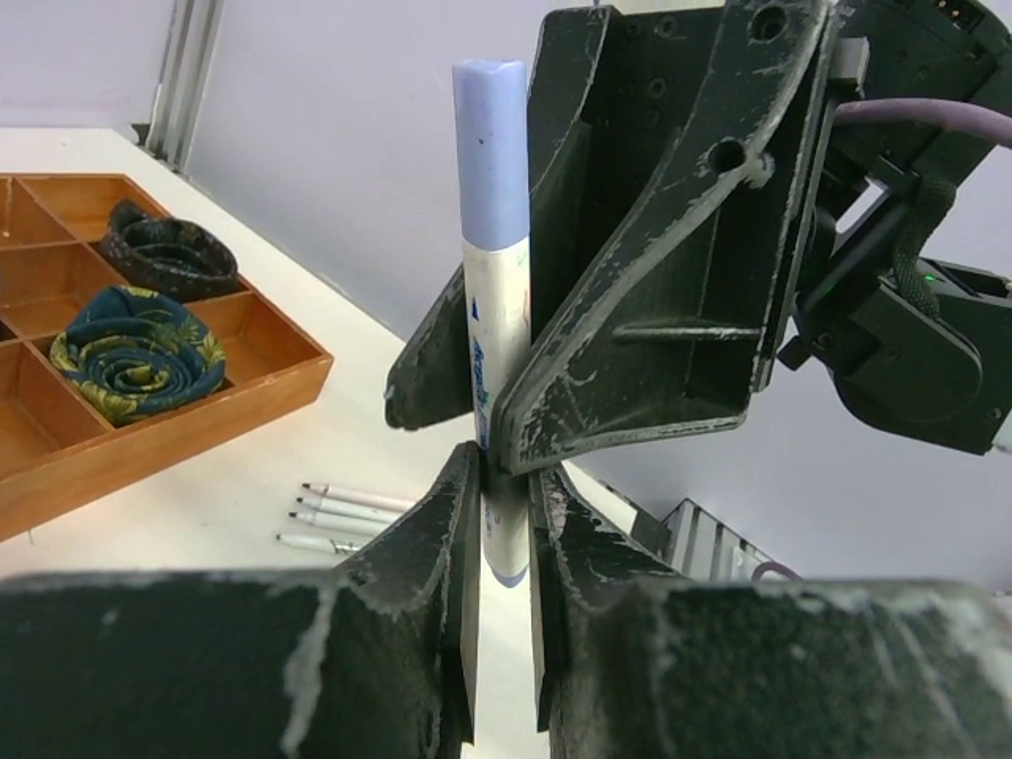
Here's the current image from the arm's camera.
Let's figure out how wide the blue cap at (490, 87) is.
Answer:
1.2 cm
Please identify which of the blue cap at (490, 87) and the pen at (301, 541) is nearest the camera.
a: the pen b: the blue cap
Answer:
b
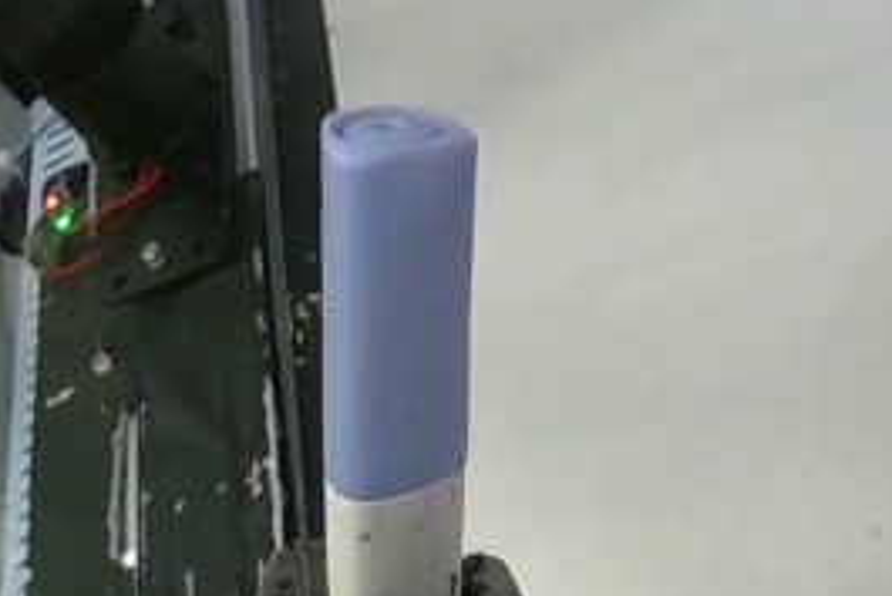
Let's figure out how wide the lilac cap at (398, 207) is.
Answer:
1.1 cm
